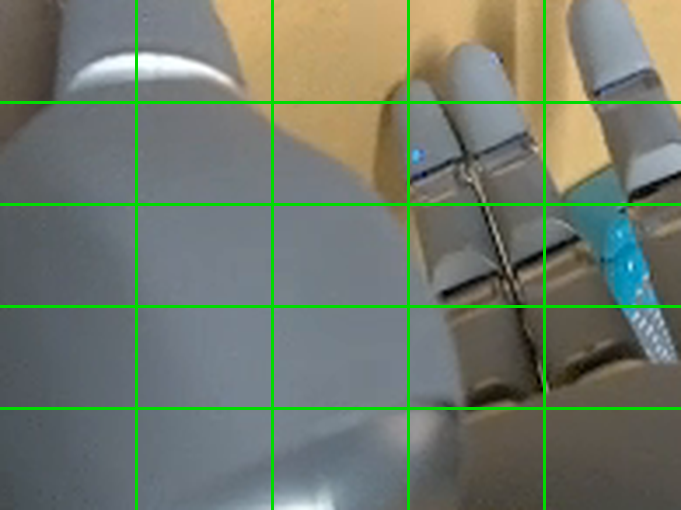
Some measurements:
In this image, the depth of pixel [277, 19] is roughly 6.4 inches.
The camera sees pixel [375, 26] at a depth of 7.1 inches.
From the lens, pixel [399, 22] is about 7.2 inches away.
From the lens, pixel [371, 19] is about 7.0 inches away.
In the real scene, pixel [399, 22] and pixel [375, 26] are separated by 0.3 inches, point to point.
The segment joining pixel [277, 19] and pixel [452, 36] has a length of 2.1 inches.
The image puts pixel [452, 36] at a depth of 7.6 inches.
